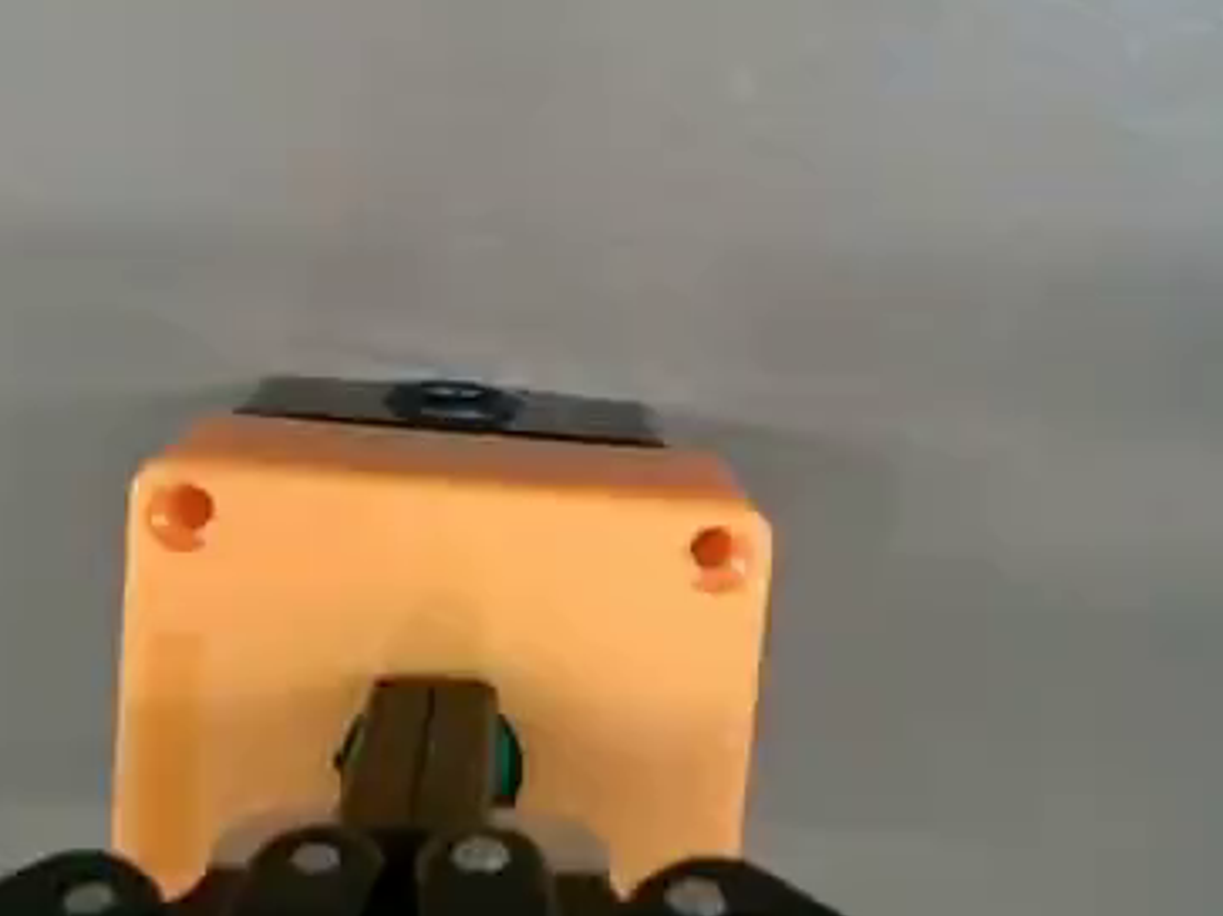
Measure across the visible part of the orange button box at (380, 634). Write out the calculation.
True size ≈ 7.9 cm
Endpoints: (122, 634), (763, 634)
Size in the image = 763 − 122 = 641 px
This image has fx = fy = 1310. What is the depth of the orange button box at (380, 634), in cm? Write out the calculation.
Depth = focal length × true size ÷ size in the image = 1310 × 7.9 ÷ 641 = 16.1 cm
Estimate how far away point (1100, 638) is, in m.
0.23
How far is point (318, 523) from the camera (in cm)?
16.0
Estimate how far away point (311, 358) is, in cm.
22.8
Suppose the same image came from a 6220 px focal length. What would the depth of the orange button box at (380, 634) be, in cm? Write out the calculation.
Depth = focal length × true size ÷ size in the image = 6220 × 7.9 ÷ 641 = 76.7 cm
